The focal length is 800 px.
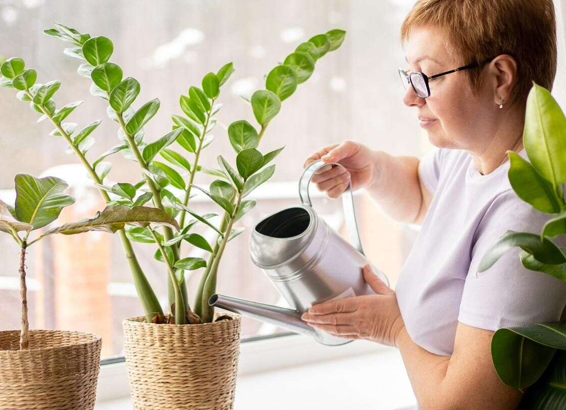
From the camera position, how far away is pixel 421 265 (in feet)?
3.91

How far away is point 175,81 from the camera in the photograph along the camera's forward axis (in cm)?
167

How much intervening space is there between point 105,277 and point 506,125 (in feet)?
2.64

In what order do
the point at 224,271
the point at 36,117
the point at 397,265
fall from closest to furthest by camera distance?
the point at 36,117 → the point at 224,271 → the point at 397,265

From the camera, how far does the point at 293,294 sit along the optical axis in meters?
1.16

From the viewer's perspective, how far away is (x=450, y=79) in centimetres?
114

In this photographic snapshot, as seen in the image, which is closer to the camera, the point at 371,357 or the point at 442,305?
the point at 442,305

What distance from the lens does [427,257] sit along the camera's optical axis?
1.19 m

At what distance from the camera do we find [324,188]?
137cm

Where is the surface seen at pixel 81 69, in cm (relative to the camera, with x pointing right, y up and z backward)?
(-28, 19, -109)

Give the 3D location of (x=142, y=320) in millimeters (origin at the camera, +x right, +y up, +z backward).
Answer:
(-217, -177, -1220)

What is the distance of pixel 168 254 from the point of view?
1.18m

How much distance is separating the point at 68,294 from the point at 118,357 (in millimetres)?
152

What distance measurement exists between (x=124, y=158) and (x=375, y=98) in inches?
28.5

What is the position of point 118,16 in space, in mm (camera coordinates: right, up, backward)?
(-318, 364, -1544)

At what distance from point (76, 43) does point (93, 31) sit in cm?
44

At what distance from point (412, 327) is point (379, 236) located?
0.93m

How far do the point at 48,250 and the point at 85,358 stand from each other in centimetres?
50

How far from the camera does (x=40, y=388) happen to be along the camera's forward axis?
97 centimetres

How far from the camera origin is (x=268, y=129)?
188 cm

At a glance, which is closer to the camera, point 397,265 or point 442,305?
point 442,305

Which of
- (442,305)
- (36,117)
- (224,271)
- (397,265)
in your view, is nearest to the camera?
(442,305)
